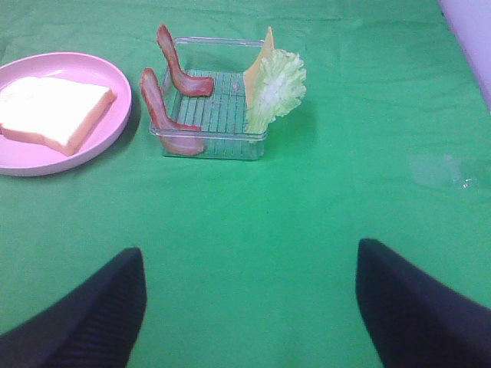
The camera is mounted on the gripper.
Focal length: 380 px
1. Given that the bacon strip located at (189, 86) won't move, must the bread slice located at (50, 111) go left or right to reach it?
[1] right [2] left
1
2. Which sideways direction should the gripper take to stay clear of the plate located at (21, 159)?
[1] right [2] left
1
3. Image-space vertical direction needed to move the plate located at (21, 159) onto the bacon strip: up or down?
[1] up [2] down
1
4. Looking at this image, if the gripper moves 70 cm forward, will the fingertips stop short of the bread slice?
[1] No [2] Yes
1
